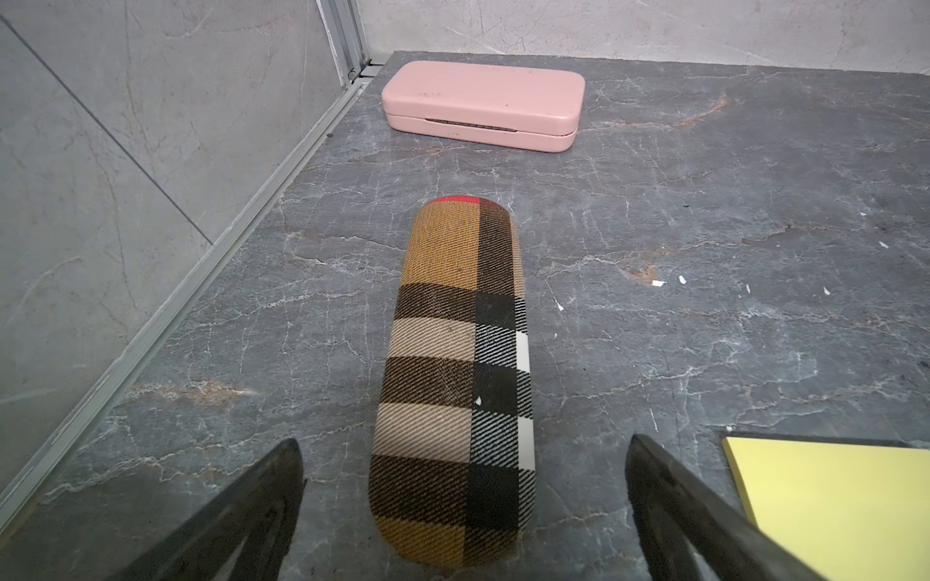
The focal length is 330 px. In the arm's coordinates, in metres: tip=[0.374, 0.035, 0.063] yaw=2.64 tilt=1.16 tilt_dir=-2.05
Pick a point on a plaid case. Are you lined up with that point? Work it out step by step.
Plaid case: pixel (453, 383)
Where the gripper would land if lowered vertically: (466, 472)
Gap right in the picture ≈ -0.005 m
Gap up in the picture ≈ 0.027 m
Picture right, in the arm's axes = (cos(yaw), sin(yaw)) = (cos(2.64), sin(2.64)) = (-0.877, 0.481)
Picture up, in the arm's axes = (-sin(yaw), cos(yaw)) = (-0.481, -0.877)
Move = gap right × picture right + gap up × picture up = -0.005 × (-0.877, 0.481) + 0.027 × (-0.481, -0.877) = (-0.009, -0.026) m
Target = tip + move = (0.374, 0.035) + (-0.009, -0.026) = (0.365, 0.009) m
Distance to move = √((-0.009)² + (-0.026)²) = 0.028 m
Lined up (within 0.02 m)? 0.028 ≥ 0.02, so no
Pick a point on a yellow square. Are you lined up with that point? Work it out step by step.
Yellow square: pixel (829, 502)
Where the gripper would land if lowered vertically: (466, 472)
Gap right in the picture ≈ 0.131 m
Gap up in the picture ≈ -0.006 m
Picture right, in the arm's axes = (cos(yaw), sin(yaw)) = (cos(2.64), sin(2.64)) = (-0.877, 0.481)
Picture up, in the arm's axes = (-sin(yaw), cos(yaw)) = (-0.481, -0.877)
Move = gap right × picture right + gap up × picture up = 0.131 × (-0.877, 0.481) + (-0.006) × (-0.481, -0.877) = (-0.112, 0.068) m
Target = tip + move = (0.374, 0.035) + (-0.112, 0.068) = (0.262, 0.103) m
Distance to move = √((-0.112)² + 0.068²) = 0.131 m
Lined up (within 0.02 m)? 0.131 ≥ 0.02, so no
